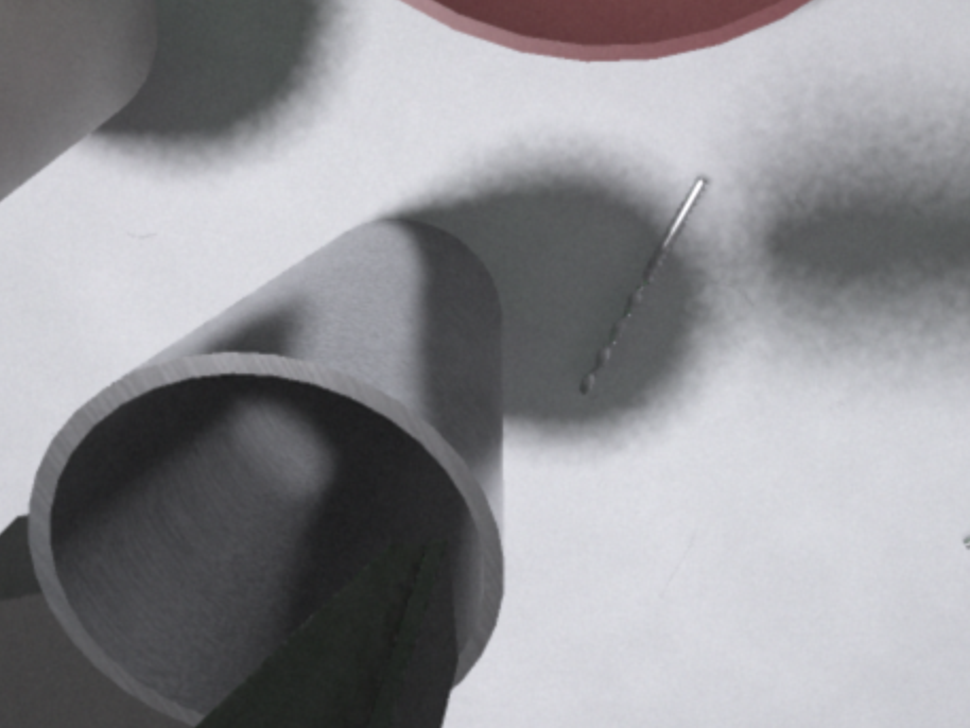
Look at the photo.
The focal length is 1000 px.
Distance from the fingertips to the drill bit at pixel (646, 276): 135 mm.
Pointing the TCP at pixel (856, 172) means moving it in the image up.
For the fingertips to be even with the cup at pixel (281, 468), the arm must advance 87 mm.
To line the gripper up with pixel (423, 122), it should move 59 mm left and 30 mm up.
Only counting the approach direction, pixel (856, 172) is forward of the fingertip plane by 140 mm.
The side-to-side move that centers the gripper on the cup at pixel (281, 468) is 85 mm left.
